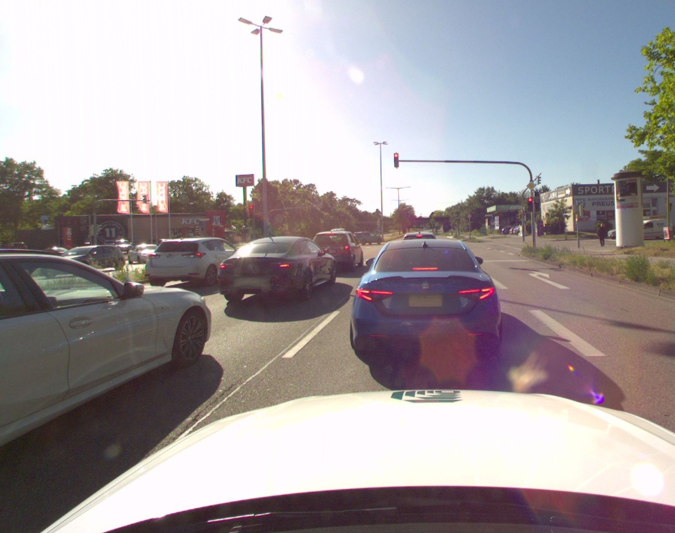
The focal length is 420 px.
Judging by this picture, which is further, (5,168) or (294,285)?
(5,168)

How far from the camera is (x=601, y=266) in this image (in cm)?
1179

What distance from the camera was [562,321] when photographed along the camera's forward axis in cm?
644

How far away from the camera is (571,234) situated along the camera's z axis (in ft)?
155

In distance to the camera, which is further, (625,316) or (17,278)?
(625,316)

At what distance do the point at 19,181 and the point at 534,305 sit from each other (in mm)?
102031

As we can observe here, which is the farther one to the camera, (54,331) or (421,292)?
(421,292)

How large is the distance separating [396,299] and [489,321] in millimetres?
1073

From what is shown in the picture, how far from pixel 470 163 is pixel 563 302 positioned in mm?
17027

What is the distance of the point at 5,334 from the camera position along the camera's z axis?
3.32 metres

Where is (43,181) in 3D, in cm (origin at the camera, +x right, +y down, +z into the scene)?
(-5228, -1602, 8943)

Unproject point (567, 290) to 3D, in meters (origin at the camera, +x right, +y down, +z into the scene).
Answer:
(5.81, 0.62, 9.80)

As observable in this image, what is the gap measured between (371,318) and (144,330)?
7.21ft

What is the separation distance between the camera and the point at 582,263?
1401cm

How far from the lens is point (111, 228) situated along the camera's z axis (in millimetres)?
74933

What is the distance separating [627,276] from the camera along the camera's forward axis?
1043cm

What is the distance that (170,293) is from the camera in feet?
17.2

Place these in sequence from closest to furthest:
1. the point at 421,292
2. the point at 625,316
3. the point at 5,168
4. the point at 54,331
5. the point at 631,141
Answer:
the point at 54,331 → the point at 421,292 → the point at 625,316 → the point at 631,141 → the point at 5,168

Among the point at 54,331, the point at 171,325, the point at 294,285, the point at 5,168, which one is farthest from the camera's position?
the point at 5,168

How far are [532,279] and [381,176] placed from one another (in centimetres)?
5023

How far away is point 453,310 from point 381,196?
2270 inches

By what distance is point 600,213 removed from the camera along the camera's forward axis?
48.7 m

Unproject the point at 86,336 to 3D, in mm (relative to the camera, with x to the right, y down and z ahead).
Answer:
(-1937, 527, 3941)
